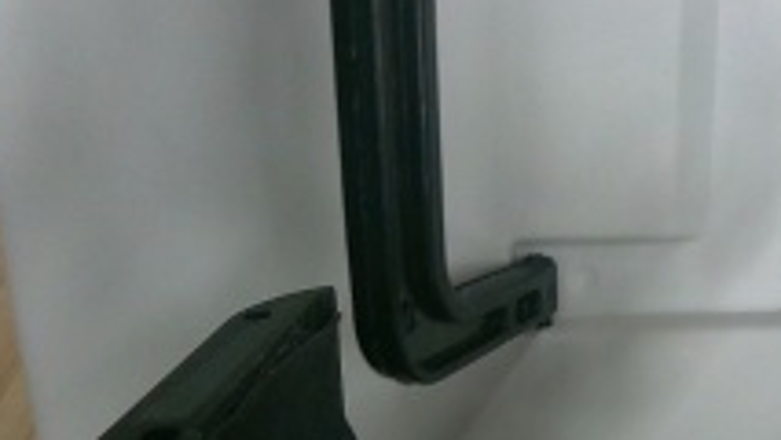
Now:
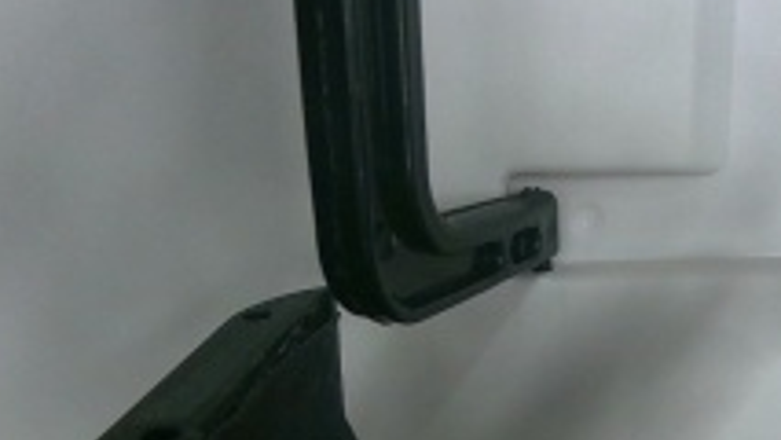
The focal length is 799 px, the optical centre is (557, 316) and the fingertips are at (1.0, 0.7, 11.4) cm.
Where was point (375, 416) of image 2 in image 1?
out of view
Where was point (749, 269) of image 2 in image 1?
[730, 323]
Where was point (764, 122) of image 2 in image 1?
[740, 189]
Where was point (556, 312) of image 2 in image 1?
[556, 361]
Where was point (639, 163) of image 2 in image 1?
[629, 231]
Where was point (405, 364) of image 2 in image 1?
[423, 414]
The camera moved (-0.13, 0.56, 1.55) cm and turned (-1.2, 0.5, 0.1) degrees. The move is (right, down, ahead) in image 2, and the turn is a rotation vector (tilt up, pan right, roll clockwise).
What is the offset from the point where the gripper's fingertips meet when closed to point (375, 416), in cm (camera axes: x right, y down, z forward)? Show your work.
In image 1: out of view, so can't triangulate
Depth ≈ 12.8 cm
Right of the camera = (x - centre x) · depth / focal length = (375 - 557) · 12.8 / 799 = -2.9 cm
Down from the camera = (y - centre y) · depth / focal length = (416 - 316) · 12.8 / 799 = 1.6 cm
From the fingertips = (right, down, depth) - fingertips = (-2.9, 1.6, 12.8) - (1.0, 0.7, 11.4) = (-3.9, 0.9, 1.4) cm
If I closed now, would that point be between the fingertips? maybe
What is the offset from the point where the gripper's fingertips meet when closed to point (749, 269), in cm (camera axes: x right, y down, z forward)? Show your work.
In image 1: (730, 323)
Lens distortion: small
Corrected for the turn = (730, 323) rotated by (1.2, -0.5, -0.1) degrees = (723, 306)
Disparity in y = 306 - 269 = 37 px
Pixels from centre = 306 - 316 = -10 px
Depth = (focal length · move down - pixels from centre · move ahead) / disparity = (799 · 0.56 - (-10) · 1.55) / 37 = (447.44 - (-15.5)) / 37 = 462.94 / 37 = 12.5 cm
Right of the camera = (x - centre x) · depth / focal length = (749 - 557) · 12.5 / 799 = 3.0 cm
Down from the camera = (y - centre y) · depth / focal length = (269 - 316) · 12.5 / 799 = -0.7 cm
From the fingertips = (right, down, depth) - fingertips = (3.0, -0.7, 12.5) - (1.0, 0.7, 11.4) = (2.0, -1.4, 1.1) cm
If I closed now, would that point be between the fingertips? no
